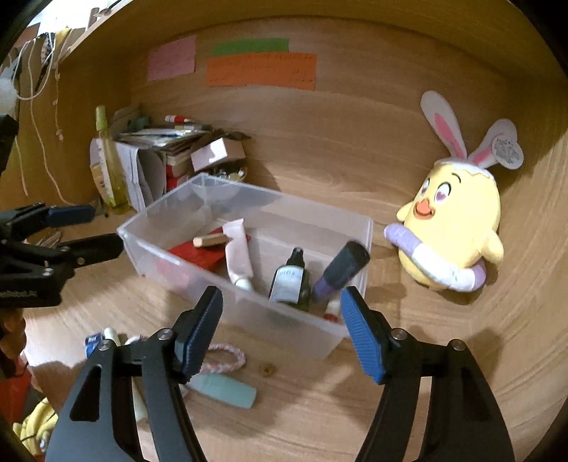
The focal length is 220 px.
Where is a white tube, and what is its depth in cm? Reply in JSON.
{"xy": [239, 268], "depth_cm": 25.2}
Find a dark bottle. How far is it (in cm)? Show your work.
Location: (290, 281)
Opposite edges: (275, 272), (309, 281)
Apparent span = √((309 - 275)² + (281 - 272)²) = 35 px
Actual span ≈ 3.6 cm
Distance from the camera = focal length × actual span / apparent span = 220 × 3.6 / 35 = 22.6 cm
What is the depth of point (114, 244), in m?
0.122
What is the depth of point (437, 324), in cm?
21.2
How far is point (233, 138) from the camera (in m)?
0.349
